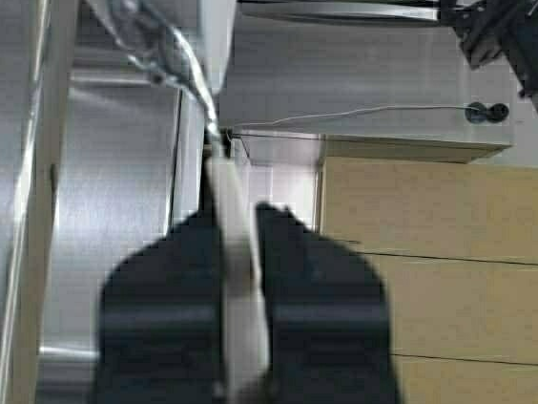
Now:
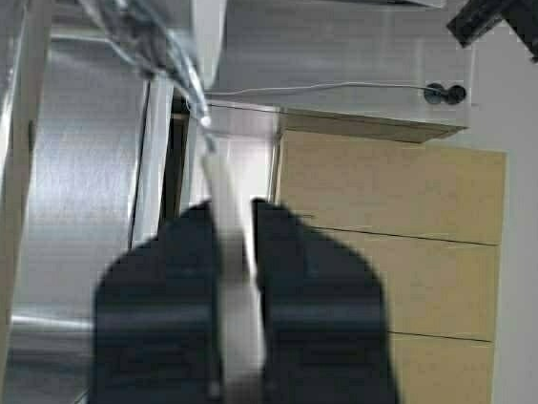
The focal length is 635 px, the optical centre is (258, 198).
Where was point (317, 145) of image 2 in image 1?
[360, 170]
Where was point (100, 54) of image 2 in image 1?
[131, 93]
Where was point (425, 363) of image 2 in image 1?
[482, 389]
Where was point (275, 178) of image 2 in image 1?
[319, 205]
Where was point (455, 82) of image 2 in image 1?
[498, 100]
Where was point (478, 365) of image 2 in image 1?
out of view
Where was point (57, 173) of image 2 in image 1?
[95, 210]
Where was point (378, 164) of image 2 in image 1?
[423, 187]
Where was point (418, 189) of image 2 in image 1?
[466, 210]
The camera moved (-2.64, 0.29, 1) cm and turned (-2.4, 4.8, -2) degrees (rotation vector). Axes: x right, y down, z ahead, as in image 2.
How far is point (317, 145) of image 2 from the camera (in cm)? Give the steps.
Match in image 1: (360, 170)
Lens distortion: small
Corrected for the turn = (360, 170) rotated by (2.4, -4.8, 2) degrees = (308, 146)
Shift in x = 308 - 317 = -9 px, too small to triangulate
Depth ≈ 189.7 cm
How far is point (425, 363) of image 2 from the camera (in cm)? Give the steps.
Match in image 1: (482, 389)
Lens distortion: small
Corrected for the turn = (482, 389) rotated by (2.4, -4.8, 2) degrees = (416, 362)
Shift in x = 416 - 425 = -9 px, too small to triangulate
Depth ≈ 187.2 cm
